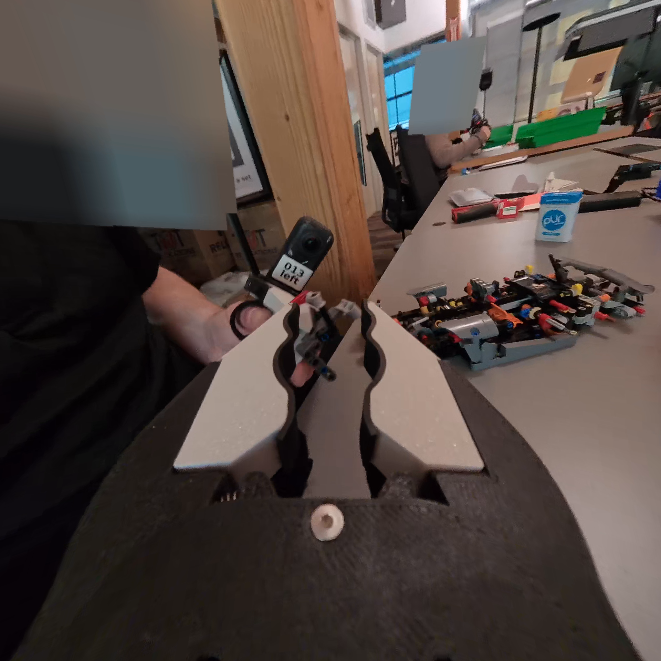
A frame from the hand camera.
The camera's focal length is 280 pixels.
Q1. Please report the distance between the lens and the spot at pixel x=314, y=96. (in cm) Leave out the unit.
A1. 53.8

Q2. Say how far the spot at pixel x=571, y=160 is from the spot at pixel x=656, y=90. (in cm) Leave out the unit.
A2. 675.4

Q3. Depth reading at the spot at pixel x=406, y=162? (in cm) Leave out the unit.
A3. 92.9

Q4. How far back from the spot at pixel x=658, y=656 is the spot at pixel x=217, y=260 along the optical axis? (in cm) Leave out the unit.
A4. 288.9

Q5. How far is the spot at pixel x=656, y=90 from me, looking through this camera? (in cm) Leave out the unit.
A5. 469.4

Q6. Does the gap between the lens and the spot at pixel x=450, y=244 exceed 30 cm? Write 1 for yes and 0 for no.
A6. 1

